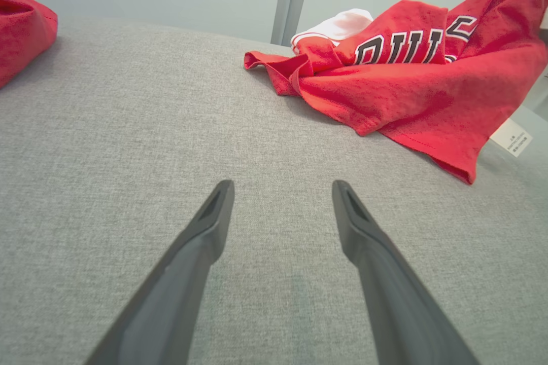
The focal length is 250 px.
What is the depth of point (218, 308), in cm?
12.7
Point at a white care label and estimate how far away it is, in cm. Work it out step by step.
Position in the image: (511, 137)
Edge pixels: (504, 147), (520, 126)
Apparent size = sqrt((520 - 504)^2 + (147 - 126)^2) = 26 px
Real size ≈ 2.4 cm
Depth = focal length * real size / apparent size = 250 * 2.4 / 26 = 23.1 cm
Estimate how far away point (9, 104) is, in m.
0.176
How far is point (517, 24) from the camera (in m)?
0.216
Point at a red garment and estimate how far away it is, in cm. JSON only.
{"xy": [439, 103], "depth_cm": 23.2}
